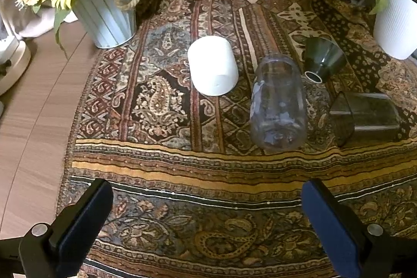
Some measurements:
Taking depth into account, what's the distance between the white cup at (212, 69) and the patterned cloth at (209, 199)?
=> 6.4 inches.
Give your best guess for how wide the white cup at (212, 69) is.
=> 2.5 inches.
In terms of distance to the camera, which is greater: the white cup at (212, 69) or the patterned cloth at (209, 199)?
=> The white cup.
